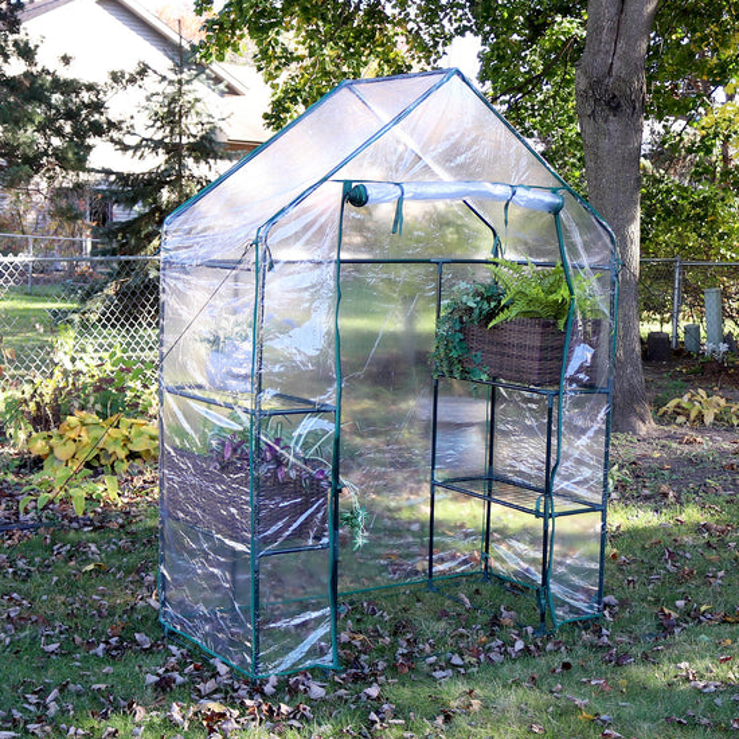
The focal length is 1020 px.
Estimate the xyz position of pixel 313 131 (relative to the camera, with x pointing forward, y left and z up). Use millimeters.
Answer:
(4969, 271, 1152)

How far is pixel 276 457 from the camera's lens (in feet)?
15.3

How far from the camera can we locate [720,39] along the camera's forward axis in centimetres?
1349

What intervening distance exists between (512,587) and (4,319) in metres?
11.4

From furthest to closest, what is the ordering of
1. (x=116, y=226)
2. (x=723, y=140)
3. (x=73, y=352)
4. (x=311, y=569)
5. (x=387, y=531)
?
(x=723, y=140) > (x=116, y=226) > (x=73, y=352) > (x=387, y=531) > (x=311, y=569)

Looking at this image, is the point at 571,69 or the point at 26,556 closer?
the point at 26,556

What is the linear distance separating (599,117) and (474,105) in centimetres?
442

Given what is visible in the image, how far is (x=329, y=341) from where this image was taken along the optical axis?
482 centimetres

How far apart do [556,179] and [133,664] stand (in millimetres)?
3189

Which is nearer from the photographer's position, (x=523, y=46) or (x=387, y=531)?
(x=387, y=531)

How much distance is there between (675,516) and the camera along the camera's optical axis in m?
7.17

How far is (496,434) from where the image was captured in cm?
591

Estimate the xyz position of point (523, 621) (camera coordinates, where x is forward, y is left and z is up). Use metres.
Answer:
(5.42, -0.81, -1.33)

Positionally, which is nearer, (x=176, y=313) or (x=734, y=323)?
(x=176, y=313)

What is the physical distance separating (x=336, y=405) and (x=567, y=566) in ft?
5.58

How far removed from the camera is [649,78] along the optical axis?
1369cm

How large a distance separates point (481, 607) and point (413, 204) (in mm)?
2216

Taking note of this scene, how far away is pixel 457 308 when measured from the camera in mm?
5537

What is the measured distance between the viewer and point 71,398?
7910 mm

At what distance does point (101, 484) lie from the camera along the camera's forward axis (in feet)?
23.3

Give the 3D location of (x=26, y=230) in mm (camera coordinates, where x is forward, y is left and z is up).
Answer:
(22107, 7452, 3016)

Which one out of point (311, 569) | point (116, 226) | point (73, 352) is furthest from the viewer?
point (116, 226)

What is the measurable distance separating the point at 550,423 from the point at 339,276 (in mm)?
1416
